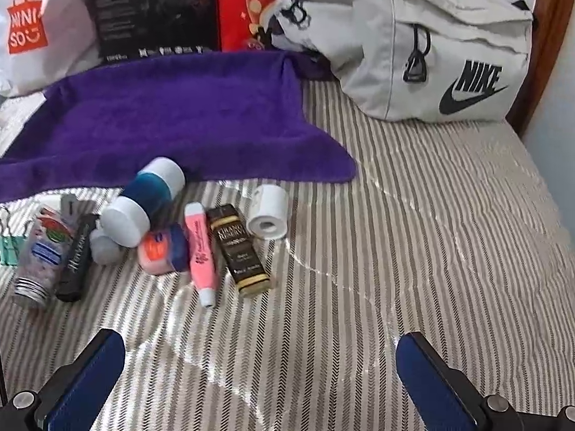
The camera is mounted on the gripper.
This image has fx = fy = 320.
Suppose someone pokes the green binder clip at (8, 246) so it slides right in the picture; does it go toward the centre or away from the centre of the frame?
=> Toward the centre
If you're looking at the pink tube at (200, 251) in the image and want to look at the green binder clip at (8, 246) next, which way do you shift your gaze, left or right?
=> Left
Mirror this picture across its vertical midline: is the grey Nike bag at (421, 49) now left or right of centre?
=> Left
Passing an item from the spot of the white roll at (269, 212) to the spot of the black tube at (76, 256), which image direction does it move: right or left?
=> Left
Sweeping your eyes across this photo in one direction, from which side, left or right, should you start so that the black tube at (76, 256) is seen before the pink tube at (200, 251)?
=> Left
